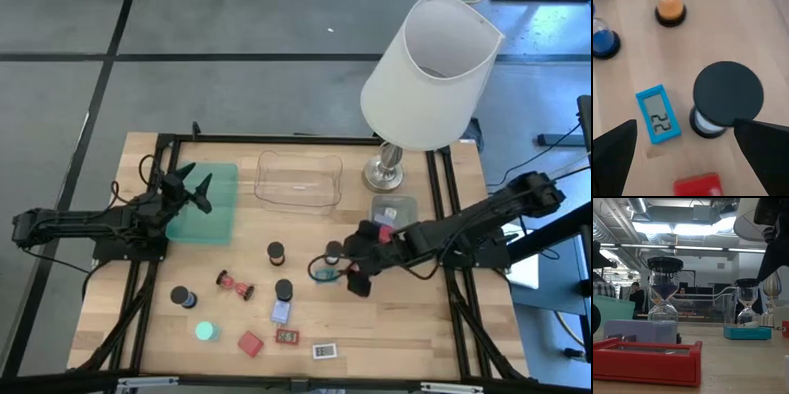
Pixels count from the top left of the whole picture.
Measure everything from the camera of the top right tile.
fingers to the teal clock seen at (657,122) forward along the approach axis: 8 centimetres
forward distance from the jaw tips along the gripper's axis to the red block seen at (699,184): 3 centimetres
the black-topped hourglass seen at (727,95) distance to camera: 12 centimetres
